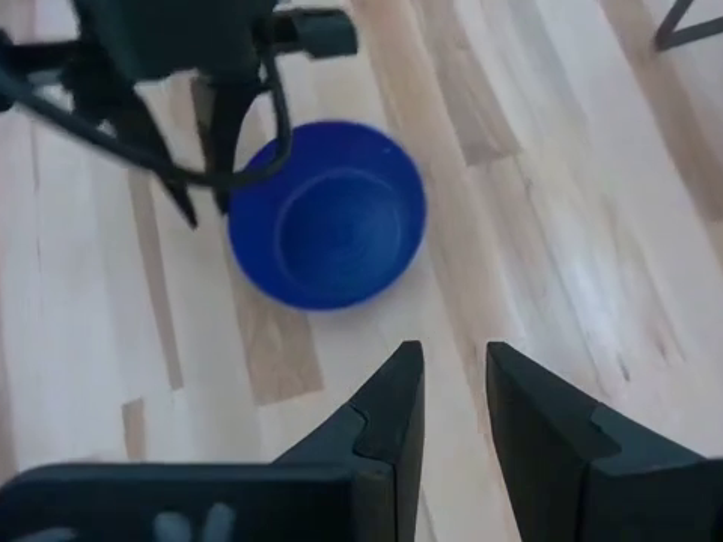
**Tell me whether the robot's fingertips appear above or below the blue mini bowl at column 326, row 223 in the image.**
below

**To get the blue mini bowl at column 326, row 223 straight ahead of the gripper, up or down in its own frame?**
down

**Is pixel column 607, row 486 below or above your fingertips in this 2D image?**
below

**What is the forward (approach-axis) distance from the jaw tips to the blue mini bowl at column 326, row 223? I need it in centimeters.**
22.8

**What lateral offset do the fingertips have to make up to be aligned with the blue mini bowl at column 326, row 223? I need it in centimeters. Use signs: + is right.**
-6.7

